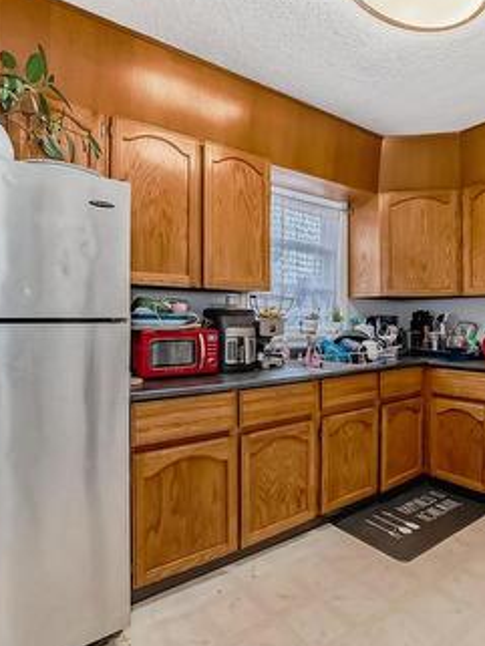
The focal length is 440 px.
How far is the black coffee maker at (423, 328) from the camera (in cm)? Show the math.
Opposite edges: (422, 309), (419, 351)
True size ≈ 34.3 cm
Size in pixels = √((422 − 419)² + (351 − 309)²) = 42 px
Distance from the camera = focal length × true size / size in pixels = 440 × 34.3 / 42 = 359.3 cm
